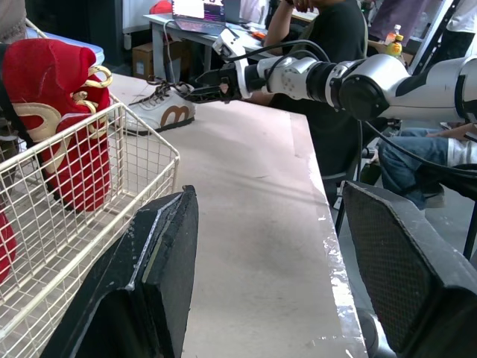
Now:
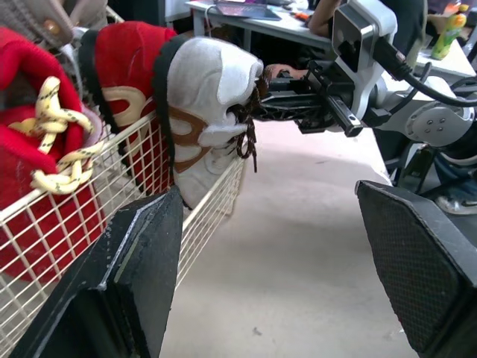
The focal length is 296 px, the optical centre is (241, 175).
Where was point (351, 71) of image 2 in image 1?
moved
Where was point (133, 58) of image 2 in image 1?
[45, 75]
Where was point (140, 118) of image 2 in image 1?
[56, 133]
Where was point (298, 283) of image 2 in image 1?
[226, 297]
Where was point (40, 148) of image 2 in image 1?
out of view
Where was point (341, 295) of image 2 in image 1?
[268, 307]
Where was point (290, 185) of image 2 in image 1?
[228, 199]
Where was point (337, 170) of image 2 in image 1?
[277, 184]
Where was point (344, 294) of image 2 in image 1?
[271, 305]
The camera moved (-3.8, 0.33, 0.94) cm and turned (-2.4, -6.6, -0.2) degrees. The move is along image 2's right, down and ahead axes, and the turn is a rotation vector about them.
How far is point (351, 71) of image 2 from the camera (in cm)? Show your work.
Same point in image 1: it moved, so can't triangulate
Estimated depth ≈ 25.0 cm
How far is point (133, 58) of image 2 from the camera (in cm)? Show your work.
Same point in image 1: (45, 75)
Lens distortion: small
Corrected for the turn = (45, 75) rotated by (2.4, 6.6, 0.2) degrees = (89, 67)
Parallax in x = 89 - 133 = -44 px
Pixels from centre = 89 - 241 = -152 px
Depth = (focal length × move right - pixels from centre × move ahead) / parallax = (296 × (-3.8) - (-152) × 0.94) / (-44) = (-1124.8 - (-142.88)) / (-44) = -981.92 / (-44) = 22.3 cm
